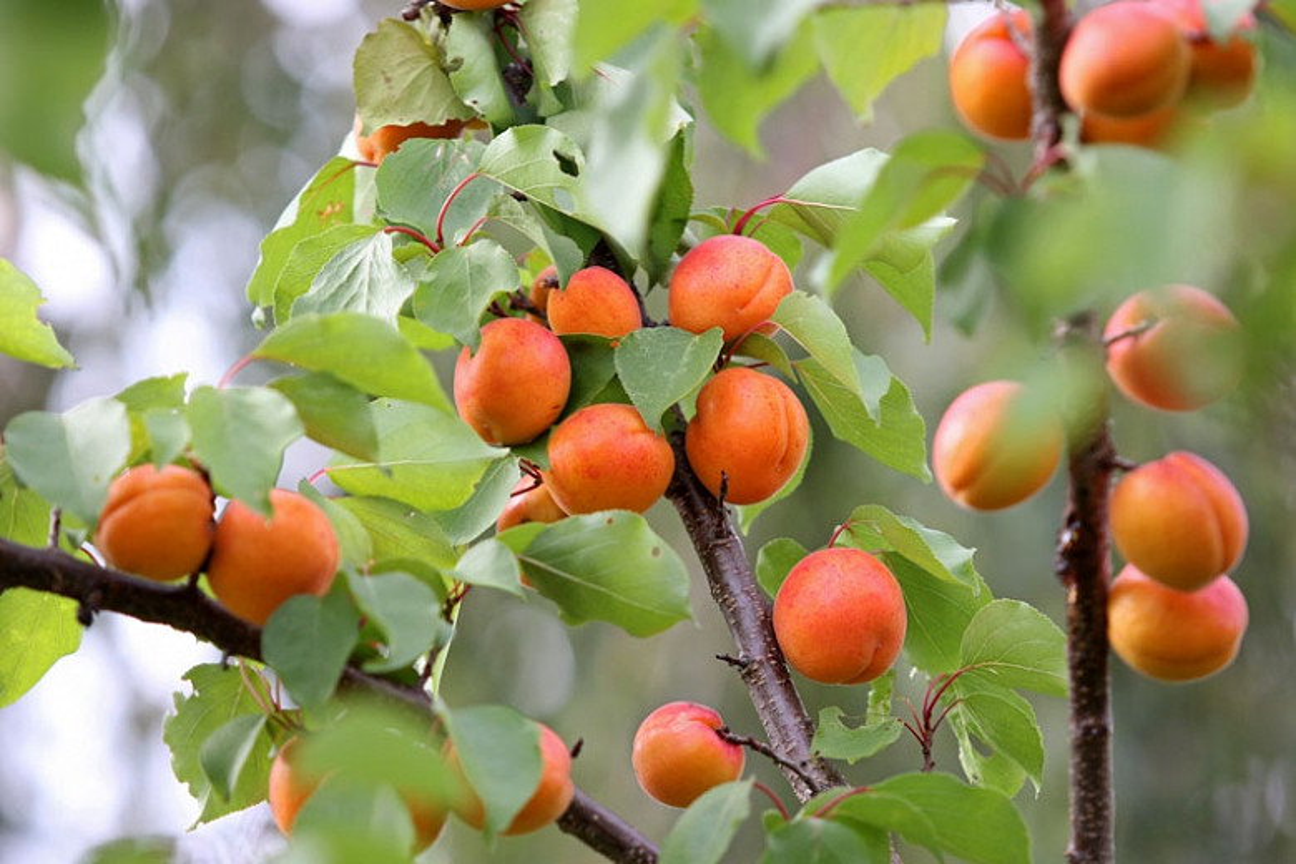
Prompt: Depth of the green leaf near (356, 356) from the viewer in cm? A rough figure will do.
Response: The depth is 71 centimetres.

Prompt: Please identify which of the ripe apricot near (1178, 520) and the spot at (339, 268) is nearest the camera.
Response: Pretty sure it's the ripe apricot near (1178, 520).

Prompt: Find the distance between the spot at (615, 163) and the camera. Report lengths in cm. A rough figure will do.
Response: 57 centimetres, roughly.

